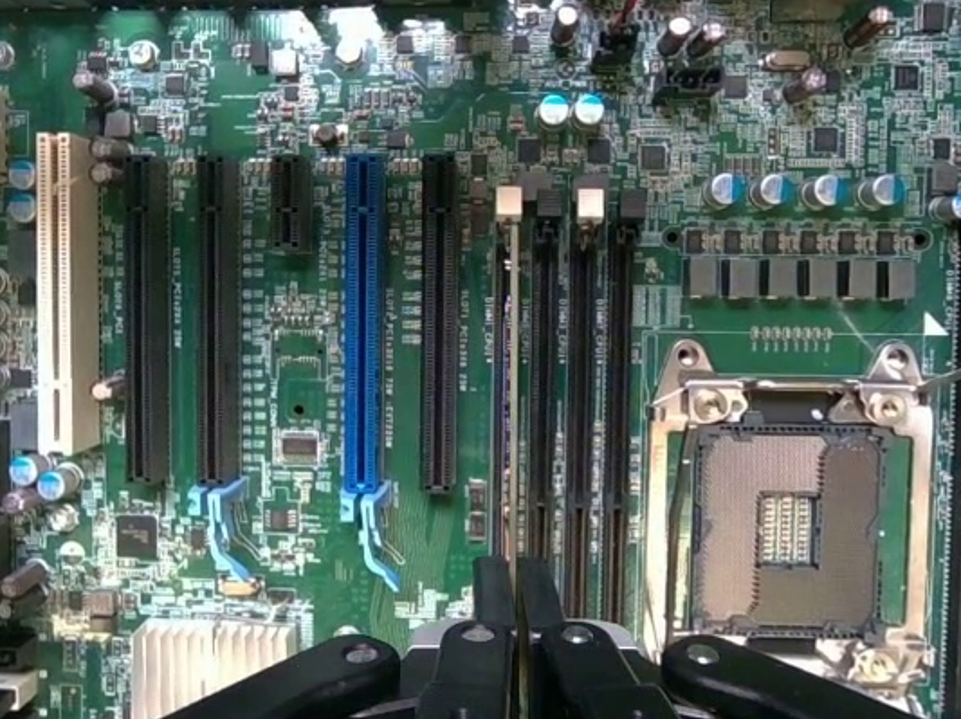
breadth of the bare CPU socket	4.9 cm
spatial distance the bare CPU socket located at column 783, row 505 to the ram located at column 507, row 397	8.1 cm
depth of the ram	19.5 cm
